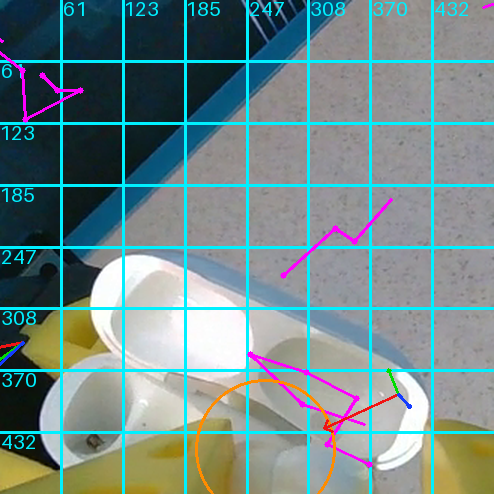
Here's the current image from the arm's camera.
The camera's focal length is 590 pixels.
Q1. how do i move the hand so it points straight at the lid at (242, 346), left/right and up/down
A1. 0.014m to the left, 0.013m up

